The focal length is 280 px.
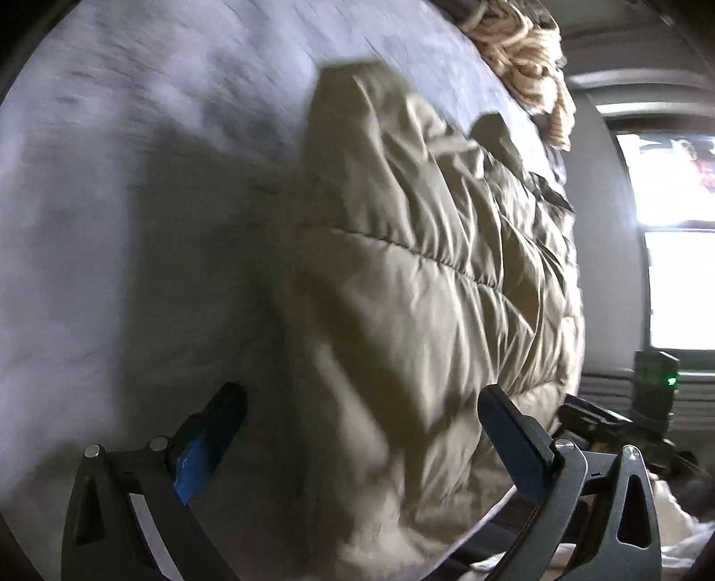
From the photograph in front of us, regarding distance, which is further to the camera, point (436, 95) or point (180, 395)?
point (436, 95)

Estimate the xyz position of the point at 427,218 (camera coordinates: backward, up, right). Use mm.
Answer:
(-92, 25, 24)

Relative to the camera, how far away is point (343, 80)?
0.086 m

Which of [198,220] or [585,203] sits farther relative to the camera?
[585,203]

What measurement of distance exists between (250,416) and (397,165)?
112 mm

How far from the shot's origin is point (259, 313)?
0.347 feet

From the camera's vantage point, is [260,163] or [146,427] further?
[260,163]

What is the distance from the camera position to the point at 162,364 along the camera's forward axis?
8.0 cm

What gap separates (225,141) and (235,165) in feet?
0.040

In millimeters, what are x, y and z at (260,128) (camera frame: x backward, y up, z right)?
(-103, 73, -43)

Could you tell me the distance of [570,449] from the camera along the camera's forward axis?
0.174 ft

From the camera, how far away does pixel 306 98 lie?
0.119 metres

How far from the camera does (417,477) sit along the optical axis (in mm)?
84

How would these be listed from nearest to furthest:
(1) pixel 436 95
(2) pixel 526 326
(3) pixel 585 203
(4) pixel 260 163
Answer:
1. (4) pixel 260 163
2. (2) pixel 526 326
3. (1) pixel 436 95
4. (3) pixel 585 203

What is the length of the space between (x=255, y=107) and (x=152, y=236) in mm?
72

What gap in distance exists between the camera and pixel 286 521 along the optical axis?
0.096m

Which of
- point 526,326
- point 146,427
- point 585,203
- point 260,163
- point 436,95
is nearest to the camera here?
point 146,427

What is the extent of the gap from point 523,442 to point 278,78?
0.184m

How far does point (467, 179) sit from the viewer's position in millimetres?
122

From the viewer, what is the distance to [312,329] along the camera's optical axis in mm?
81

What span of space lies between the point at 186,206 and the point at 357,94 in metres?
0.075

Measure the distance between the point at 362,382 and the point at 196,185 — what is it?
0.306ft

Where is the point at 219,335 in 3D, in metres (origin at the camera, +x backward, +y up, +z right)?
(-0.095, -0.017, -0.052)
